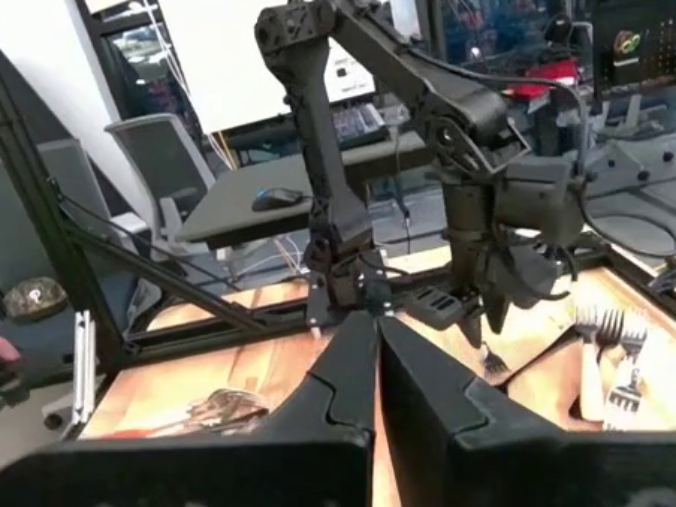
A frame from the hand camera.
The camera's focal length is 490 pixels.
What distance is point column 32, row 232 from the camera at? approx. 72.4 in
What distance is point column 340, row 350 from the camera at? approx. 3.3 in
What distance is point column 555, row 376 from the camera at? approx. 19.9 in
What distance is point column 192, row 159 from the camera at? approx. 80.9 in
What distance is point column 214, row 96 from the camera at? approx. 121.9 in
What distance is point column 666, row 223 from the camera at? approx. 99.6 in
